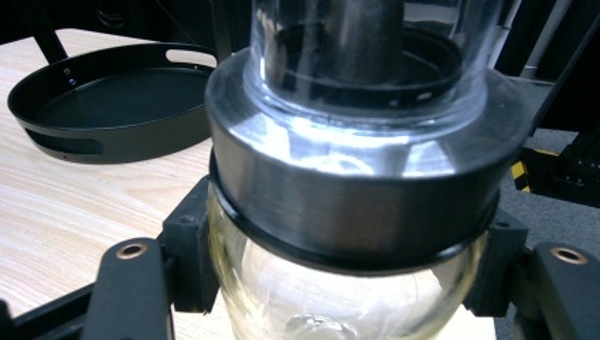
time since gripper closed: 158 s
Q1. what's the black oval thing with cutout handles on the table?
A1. a serving tray

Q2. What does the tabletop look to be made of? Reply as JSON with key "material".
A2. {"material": "wood or wood laminate"}

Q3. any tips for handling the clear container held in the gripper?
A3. grip gently, keep it upright

Q4. Give the depth of the spot at (29, 167) relative to the camera.
A4. The spot at (29, 167) lies at roughly 29.9 centimeters from the camera.

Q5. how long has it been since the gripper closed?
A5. It has been 158 s since the gripper closed.

